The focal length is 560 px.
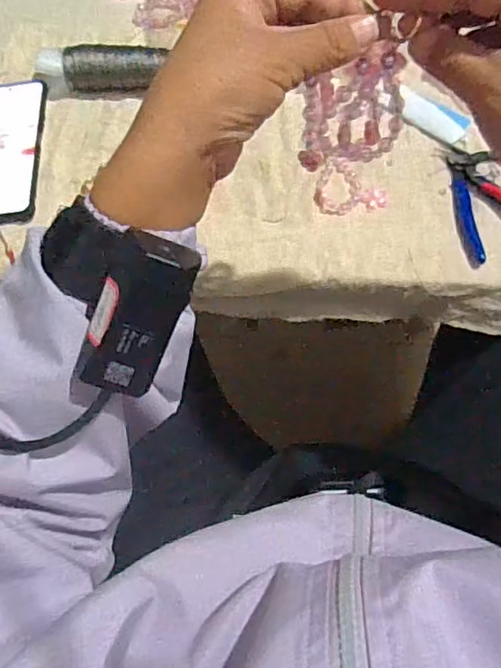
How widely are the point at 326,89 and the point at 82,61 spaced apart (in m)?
0.344

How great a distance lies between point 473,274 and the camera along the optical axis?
19.71 inches

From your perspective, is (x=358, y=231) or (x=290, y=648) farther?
(x=358, y=231)

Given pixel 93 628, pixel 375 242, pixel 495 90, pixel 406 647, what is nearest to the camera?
pixel 406 647

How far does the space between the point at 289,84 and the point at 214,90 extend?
0.127ft

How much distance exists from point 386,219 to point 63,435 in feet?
1.213

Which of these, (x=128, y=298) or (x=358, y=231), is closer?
(x=128, y=298)

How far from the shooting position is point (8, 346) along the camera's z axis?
26.5 centimetres

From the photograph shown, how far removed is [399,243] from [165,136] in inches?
12.48

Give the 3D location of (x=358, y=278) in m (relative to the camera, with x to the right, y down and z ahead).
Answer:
(0.098, -0.052, 0.502)

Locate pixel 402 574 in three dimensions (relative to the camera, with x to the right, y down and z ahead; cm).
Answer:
(5.8, 9.0, 21.1)

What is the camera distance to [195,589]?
0.822ft

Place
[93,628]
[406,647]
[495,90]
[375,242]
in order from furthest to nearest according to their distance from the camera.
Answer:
[375,242]
[495,90]
[93,628]
[406,647]

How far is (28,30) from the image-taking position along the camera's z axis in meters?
0.611

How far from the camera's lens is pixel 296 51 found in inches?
9.99

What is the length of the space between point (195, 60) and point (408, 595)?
0.233 metres

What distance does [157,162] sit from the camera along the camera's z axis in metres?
0.250

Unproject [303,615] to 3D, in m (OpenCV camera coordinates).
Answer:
(0.019, 0.101, 0.204)

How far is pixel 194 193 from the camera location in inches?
10.54

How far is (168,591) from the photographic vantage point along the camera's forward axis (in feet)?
0.776

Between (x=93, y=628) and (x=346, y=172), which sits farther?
(x=346, y=172)

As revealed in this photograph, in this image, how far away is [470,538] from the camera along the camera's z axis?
0.295m

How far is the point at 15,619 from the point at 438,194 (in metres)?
0.473
